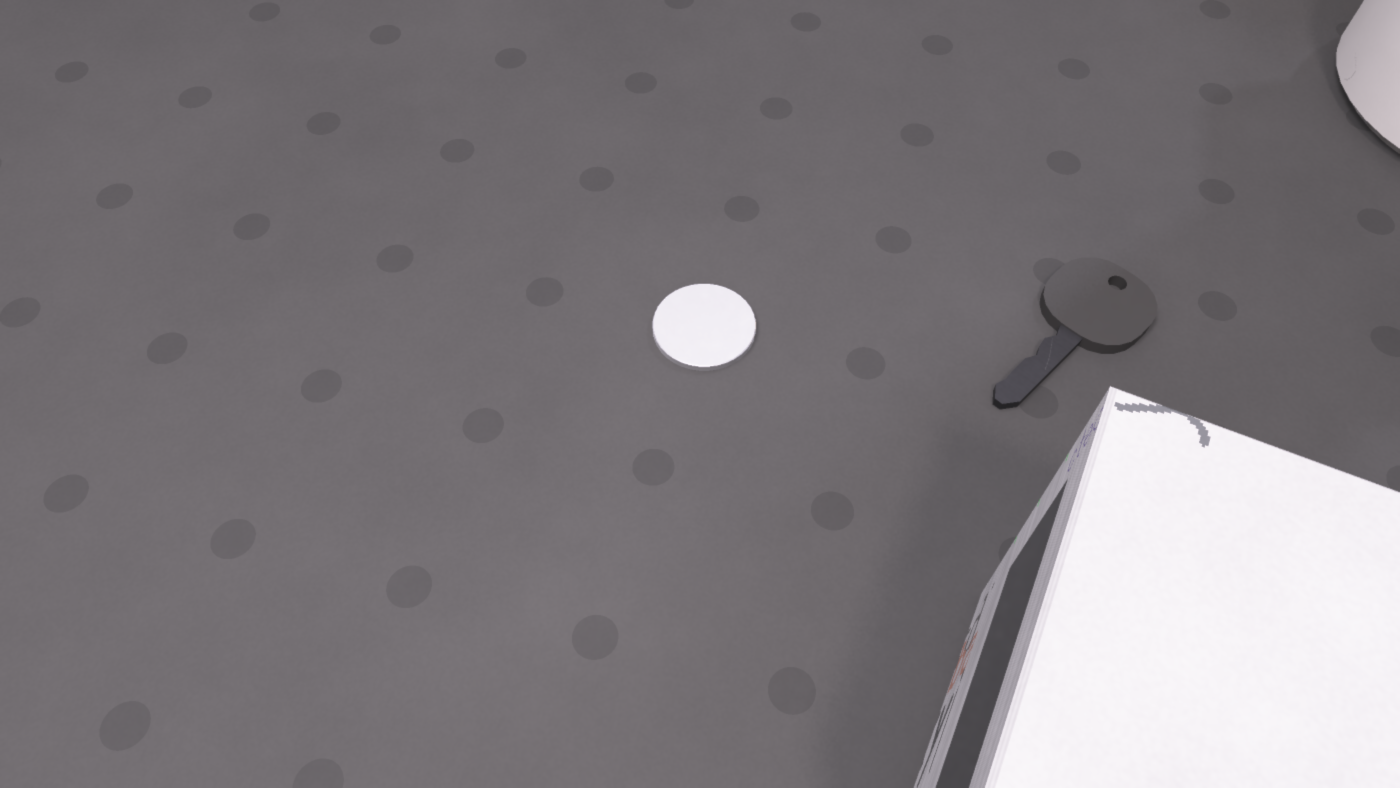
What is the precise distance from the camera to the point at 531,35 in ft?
0.875

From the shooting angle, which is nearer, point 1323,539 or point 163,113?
point 1323,539

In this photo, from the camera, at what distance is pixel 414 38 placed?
0.266m

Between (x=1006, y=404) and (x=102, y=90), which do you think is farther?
(x=102, y=90)

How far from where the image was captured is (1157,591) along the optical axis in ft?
0.358

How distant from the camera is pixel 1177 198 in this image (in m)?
0.235

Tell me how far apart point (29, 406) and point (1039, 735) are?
0.654ft

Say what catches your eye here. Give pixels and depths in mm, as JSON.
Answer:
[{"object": "key", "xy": [1082, 321], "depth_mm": 211}]

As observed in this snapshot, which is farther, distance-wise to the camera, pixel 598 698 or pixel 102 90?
pixel 102 90

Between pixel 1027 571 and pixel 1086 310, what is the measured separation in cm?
9.9

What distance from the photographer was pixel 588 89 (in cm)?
25.5

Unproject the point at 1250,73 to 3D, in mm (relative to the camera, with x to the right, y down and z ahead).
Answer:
(142, -82, 260)

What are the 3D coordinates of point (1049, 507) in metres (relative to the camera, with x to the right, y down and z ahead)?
(0.047, 0.015, 0.136)

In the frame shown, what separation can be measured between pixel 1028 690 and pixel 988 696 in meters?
0.019

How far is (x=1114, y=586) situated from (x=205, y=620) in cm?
15.0

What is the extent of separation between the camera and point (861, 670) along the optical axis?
0.570ft

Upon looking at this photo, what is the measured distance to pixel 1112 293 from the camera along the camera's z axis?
8.48 inches

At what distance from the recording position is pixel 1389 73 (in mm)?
235
